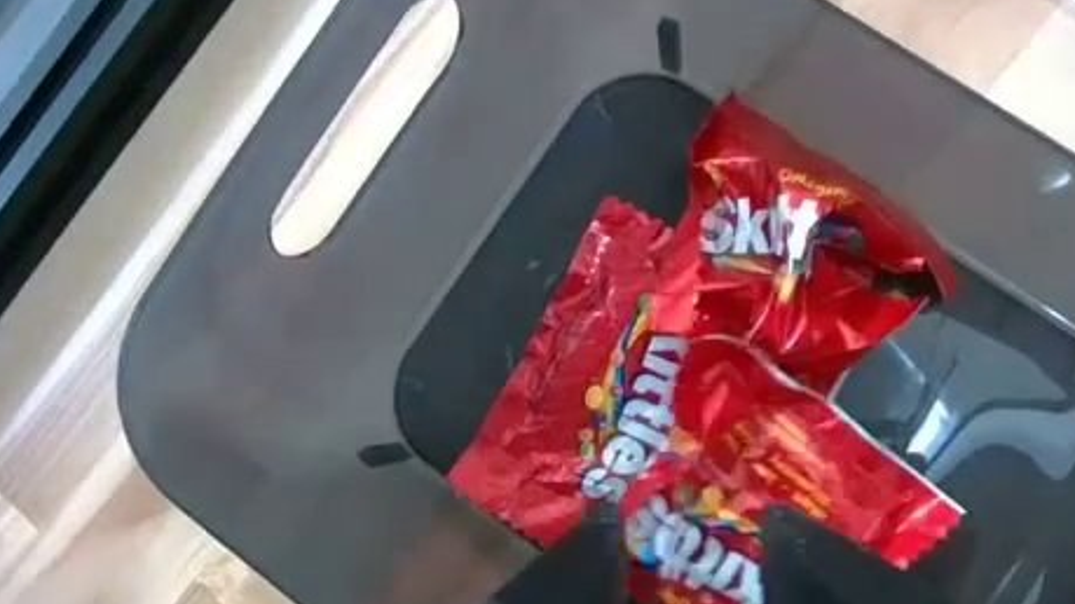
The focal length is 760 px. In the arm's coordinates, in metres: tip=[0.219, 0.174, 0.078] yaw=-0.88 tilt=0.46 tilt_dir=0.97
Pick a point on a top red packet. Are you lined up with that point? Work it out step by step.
Top red packet: pixel (689, 563)
Spot straight below the gripper: (709, 513)
Error right in the picture ≈ -0.005 m
Error up in the picture ≈ -0.012 m
Picture right, in the arm's axes = (cos(yaw), sin(yaw)) = (cos(-0.88), sin(-0.88)) = (0.637, -0.771)
Picture up, in the arm's axes = (-sin(yaw), cos(yaw)) = (0.771, 0.637)
Move = error right * picture right + error up * picture up = -0.005 * (0.637, -0.771) + (-0.012) * (0.771, 0.637) = (-0.012, -0.004) m
Target = tip + move = (0.219, 0.174) + (-0.012, -0.004) = (0.207, 0.170) m
Distance to move = sqrt((-0.012)^2 + (-0.004)^2) = 0.013 m
Lined up (within 0.02 m)? 0.013 < 0.02, so yes
